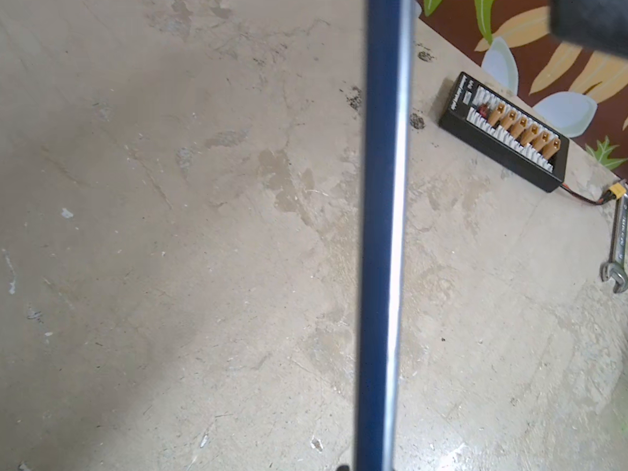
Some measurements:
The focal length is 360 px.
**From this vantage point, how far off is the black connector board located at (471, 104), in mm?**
377 millimeters

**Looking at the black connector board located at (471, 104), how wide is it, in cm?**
6.2 centimeters

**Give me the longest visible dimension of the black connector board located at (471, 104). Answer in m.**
0.142 meters

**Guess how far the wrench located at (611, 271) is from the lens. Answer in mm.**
375 millimeters

